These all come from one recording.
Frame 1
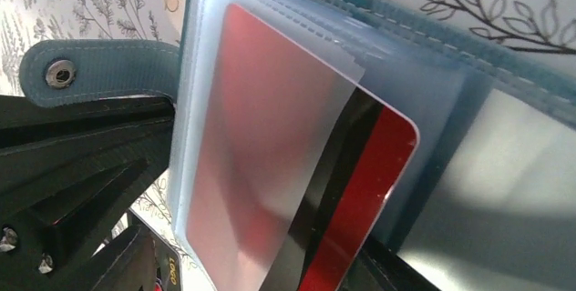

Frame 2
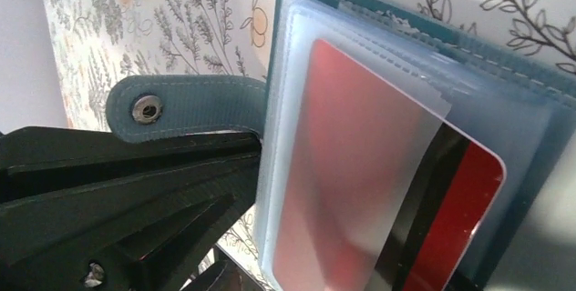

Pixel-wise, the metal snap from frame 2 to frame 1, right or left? Left.
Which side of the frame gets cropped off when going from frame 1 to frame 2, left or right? Right.
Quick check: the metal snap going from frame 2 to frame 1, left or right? Left.
